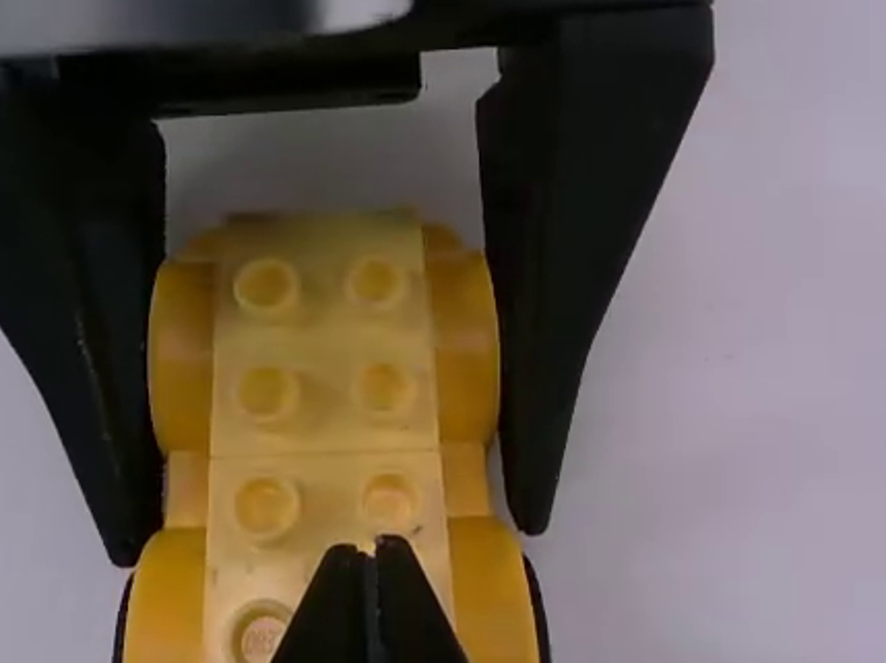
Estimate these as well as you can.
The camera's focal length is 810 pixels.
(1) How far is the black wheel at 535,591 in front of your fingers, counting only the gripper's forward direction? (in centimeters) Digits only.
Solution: 1.4
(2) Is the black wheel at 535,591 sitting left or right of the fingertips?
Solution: right
